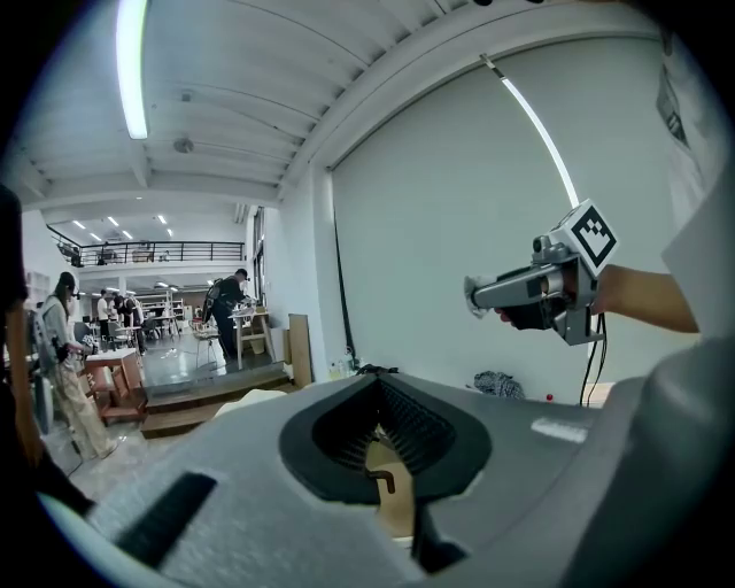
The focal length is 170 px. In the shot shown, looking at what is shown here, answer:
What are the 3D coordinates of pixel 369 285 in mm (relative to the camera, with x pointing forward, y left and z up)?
(1456, 25, 45)

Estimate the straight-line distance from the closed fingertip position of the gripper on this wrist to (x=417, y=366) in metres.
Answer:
1.190

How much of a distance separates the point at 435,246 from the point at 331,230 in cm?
115.7

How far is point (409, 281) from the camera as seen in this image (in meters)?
1.166

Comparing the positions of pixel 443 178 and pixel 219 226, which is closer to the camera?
pixel 443 178

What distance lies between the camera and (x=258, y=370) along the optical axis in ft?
6.657

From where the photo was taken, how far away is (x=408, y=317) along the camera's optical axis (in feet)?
3.901

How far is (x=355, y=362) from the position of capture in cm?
163.2

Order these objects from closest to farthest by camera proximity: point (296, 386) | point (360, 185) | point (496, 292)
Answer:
1. point (496, 292)
2. point (360, 185)
3. point (296, 386)

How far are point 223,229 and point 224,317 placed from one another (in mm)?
5497

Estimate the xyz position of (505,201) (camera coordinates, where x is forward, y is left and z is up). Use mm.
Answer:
(687, -674, 451)

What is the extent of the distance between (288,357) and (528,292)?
2677mm

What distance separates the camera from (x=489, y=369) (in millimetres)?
785

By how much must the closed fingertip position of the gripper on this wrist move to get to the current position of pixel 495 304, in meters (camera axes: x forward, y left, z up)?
(0.074, -0.142, 0.036)

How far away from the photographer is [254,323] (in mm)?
2814

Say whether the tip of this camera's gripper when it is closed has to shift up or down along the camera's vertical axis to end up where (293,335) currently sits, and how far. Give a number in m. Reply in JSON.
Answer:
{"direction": "down", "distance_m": 0.543}

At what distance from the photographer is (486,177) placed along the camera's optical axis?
733mm

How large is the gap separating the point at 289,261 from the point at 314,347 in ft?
3.789

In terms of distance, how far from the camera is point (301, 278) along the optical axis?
183.9 centimetres

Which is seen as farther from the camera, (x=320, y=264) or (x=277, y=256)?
(x=277, y=256)

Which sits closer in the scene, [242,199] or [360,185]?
[360,185]

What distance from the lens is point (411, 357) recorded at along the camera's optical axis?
1.182 m

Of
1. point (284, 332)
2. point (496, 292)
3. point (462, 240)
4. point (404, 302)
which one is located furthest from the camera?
point (284, 332)

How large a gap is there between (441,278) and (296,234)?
170.8 centimetres

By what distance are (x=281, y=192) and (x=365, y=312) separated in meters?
2.228

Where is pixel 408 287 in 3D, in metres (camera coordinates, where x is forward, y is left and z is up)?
(1.177, -0.249, 0.020)

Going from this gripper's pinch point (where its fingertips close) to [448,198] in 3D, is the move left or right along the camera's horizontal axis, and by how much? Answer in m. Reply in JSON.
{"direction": "right", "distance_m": 0.446}
